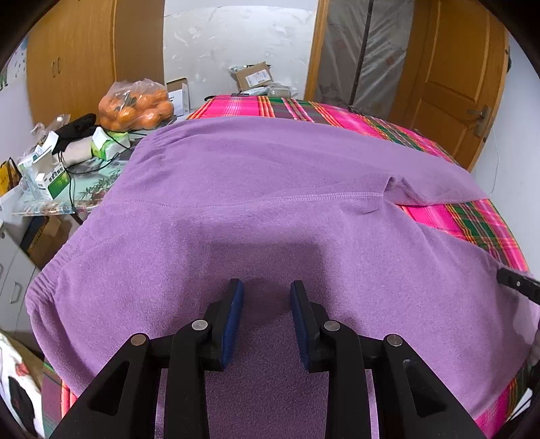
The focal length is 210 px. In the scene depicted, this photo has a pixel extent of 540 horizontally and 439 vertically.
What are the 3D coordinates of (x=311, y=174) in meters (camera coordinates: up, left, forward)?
(0.062, -0.045, 0.219)

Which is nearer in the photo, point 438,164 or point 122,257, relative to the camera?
point 122,257

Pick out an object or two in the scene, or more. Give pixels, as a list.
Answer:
- cluttered bench (68, 182)

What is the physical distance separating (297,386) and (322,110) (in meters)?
0.529

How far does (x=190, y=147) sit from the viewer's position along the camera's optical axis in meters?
0.230

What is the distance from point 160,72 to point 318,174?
1.394 meters

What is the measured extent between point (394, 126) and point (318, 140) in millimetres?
429

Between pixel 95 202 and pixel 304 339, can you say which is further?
pixel 95 202

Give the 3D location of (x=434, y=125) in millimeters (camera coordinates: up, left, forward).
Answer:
(676, -1043, 890)

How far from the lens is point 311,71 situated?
1.020m

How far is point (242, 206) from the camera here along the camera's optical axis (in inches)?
6.65

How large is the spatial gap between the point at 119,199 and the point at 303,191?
0.573 ft

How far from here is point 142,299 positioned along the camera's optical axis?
4.32 inches

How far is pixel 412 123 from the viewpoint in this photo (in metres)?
1.128

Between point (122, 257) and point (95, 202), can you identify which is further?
point (95, 202)

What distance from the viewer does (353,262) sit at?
0.146 metres

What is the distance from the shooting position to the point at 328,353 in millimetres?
65

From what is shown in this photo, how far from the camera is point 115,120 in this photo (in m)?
0.511
